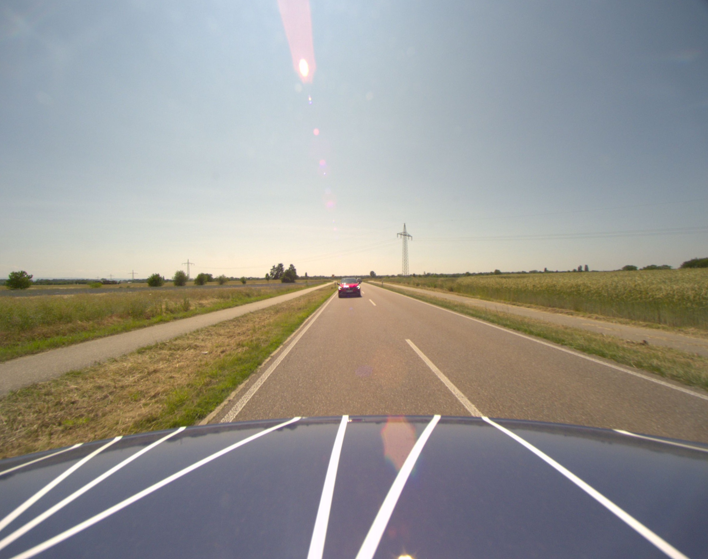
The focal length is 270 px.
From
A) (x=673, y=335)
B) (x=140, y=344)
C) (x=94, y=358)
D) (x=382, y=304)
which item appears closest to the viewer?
(x=94, y=358)

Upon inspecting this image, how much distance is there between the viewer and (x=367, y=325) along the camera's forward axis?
9327 mm

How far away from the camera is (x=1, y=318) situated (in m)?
7.82

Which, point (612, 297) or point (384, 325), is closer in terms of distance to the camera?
point (384, 325)

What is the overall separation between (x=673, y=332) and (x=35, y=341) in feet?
64.4

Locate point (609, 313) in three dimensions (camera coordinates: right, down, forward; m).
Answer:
(10.86, 1.46, 11.93)

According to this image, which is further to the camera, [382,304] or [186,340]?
[382,304]

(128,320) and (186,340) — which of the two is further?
(128,320)

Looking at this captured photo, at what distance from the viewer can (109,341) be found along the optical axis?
8.70m

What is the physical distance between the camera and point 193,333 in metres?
9.34

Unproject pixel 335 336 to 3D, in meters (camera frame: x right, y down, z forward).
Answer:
(-0.55, 1.64, 7.79)

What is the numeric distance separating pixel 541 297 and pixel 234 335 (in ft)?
54.5

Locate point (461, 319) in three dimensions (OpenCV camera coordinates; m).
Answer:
(3.97, 1.50, 10.20)

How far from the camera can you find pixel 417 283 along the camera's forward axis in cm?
4603

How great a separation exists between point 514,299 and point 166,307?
68.5 feet

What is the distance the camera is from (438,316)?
11.2 meters

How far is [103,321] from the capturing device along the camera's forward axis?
10.2 metres

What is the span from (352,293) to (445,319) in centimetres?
1336

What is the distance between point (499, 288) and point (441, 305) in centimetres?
848

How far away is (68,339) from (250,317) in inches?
244

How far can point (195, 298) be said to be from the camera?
1840 cm

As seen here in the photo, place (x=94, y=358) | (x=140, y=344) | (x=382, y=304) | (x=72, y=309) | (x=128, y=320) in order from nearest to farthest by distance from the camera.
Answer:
(x=94, y=358) → (x=140, y=344) → (x=72, y=309) → (x=128, y=320) → (x=382, y=304)

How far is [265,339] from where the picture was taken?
24.3 feet
